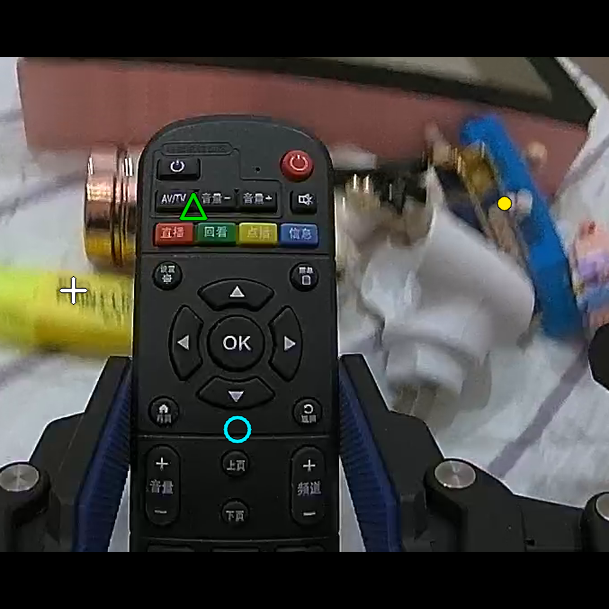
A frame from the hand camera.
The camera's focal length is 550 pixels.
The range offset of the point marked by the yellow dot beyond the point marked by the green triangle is 88 mm.
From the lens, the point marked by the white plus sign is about 173 mm away.
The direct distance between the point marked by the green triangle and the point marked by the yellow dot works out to 137 mm.
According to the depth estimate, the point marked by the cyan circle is 109 mm from the camera.
